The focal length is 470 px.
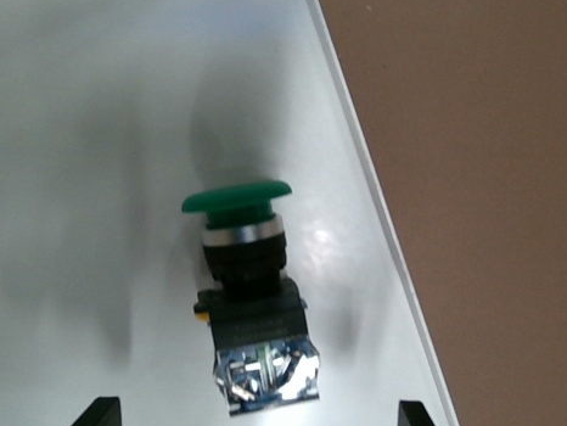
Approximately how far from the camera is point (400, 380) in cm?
23.0

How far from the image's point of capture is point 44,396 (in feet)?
0.673

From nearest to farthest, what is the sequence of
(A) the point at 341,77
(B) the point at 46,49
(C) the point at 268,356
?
(C) the point at 268,356 < (B) the point at 46,49 < (A) the point at 341,77

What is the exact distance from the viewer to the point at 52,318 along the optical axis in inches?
8.08

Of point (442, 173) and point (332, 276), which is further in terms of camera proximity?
point (442, 173)

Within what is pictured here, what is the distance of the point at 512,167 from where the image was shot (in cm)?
26.8

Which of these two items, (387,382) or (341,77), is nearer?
(387,382)

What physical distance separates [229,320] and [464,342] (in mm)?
168

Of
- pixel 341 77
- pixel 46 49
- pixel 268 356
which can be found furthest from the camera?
pixel 341 77

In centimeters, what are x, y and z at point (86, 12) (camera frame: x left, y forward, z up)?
(8.3, 20.4, 8.4)

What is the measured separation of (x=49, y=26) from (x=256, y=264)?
0.137m

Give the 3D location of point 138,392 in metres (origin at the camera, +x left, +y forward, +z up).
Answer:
(0.066, 0.209, -0.081)

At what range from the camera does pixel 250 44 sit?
0.695 ft

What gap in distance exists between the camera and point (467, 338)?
0.885 feet

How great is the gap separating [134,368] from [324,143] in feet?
0.438

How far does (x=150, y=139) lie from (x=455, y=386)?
218mm

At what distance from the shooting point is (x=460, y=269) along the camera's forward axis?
268 mm

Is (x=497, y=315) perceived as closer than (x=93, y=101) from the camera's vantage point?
No

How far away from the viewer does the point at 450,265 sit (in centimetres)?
26.7

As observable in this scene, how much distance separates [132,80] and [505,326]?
0.792ft

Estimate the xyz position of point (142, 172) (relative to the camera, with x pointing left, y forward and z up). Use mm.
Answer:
(61, 208, 18)

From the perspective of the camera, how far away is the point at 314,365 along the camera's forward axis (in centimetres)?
16.8

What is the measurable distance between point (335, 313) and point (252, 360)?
6.7 cm
